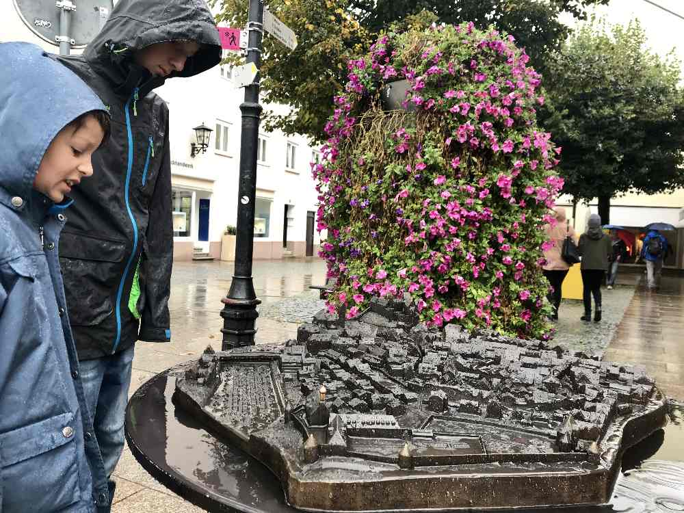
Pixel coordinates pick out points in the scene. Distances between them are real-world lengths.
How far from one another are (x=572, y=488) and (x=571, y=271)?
11.7 meters

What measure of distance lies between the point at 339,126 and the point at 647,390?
3347 mm

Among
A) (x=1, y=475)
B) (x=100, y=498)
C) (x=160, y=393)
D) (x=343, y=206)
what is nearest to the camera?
(x=1, y=475)

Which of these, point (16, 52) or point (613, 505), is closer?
point (16, 52)

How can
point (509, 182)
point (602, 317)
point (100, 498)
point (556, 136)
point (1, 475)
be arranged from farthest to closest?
point (556, 136) → point (602, 317) → point (509, 182) → point (100, 498) → point (1, 475)

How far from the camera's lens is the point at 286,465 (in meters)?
1.50

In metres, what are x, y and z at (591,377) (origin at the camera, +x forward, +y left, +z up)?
(2.30, -1.02, -0.49)

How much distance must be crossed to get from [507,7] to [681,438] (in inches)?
354

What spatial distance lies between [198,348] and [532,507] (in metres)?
5.08

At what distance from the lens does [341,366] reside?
2.34 metres

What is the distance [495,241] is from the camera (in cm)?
432

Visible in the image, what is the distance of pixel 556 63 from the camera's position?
11.0 meters

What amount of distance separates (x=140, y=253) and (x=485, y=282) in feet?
9.82

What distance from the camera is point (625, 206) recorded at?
34.3 m

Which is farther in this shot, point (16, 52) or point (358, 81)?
point (358, 81)

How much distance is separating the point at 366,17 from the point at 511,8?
2.47 meters

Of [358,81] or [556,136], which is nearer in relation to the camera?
[358,81]

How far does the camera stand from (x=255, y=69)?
4566mm

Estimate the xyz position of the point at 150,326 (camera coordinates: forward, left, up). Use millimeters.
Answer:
(1979, 672, -246)

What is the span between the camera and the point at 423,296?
4172 mm

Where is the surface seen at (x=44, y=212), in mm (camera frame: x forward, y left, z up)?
(1295, 682, 101)

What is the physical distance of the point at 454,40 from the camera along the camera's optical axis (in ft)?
13.8

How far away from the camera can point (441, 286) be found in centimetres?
418
